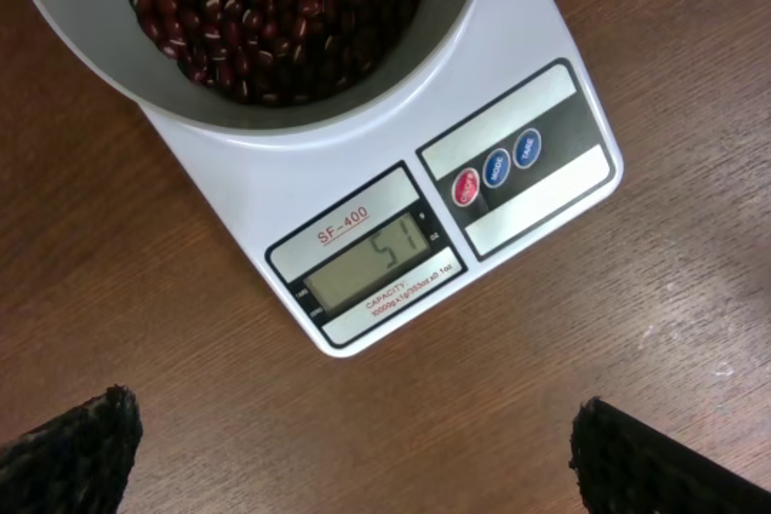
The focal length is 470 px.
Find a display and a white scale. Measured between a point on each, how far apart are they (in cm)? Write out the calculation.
Display: pixel (371, 261), depth ~ 19.6 cm
White scale: pixel (379, 204), depth ~ 18.9 cm
Difference across the image ~ 2.3 cm
Depth difference = 19.6 - 18.9 = 0.7 cm
Straight-line distance = sqrt(difference across the image**2 + depth difference**2) = sqrt(2.3**2 + 0.7**2) = 2.4 cm
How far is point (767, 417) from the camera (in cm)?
23.7
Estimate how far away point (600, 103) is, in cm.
20.3
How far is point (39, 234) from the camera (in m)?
0.207
